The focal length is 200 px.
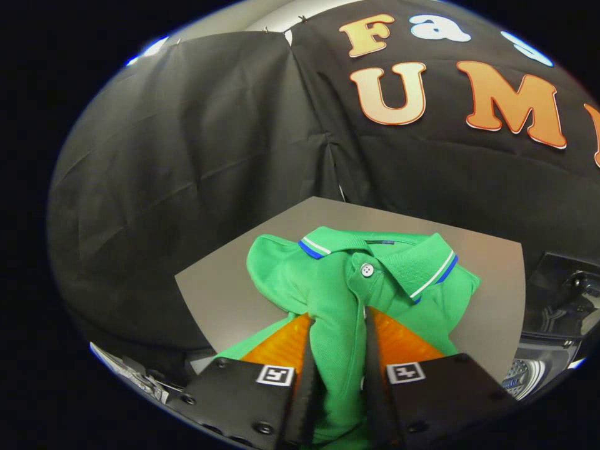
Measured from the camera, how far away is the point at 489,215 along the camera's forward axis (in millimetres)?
524

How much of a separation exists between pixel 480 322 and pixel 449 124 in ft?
2.425

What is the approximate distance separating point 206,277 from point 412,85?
0.924m

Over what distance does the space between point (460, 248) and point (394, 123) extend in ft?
2.419

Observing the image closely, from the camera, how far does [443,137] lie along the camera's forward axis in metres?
0.550

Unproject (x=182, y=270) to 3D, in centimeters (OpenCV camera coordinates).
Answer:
(-52.0, 20.9, 76.0)

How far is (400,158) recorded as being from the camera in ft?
2.525

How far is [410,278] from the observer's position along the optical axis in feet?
0.459

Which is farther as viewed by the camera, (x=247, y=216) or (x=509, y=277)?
(x=247, y=216)

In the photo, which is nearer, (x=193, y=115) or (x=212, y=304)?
(x=212, y=304)

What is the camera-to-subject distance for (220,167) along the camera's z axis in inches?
30.47

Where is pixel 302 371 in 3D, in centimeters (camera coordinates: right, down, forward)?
(-0.3, 7.2, 6.7)

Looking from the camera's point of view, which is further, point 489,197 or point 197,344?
point 197,344

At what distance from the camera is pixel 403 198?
2.864 ft

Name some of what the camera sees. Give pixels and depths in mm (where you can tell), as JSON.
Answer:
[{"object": "open washing machine", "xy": [552, 337]}, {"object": "bright green polo shirt", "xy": [337, 294]}, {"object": "flat grey tabletop", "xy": [221, 294], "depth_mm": 261}]

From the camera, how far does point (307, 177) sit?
1047 mm

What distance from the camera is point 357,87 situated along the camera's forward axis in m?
0.716

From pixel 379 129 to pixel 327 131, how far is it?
1.055 feet
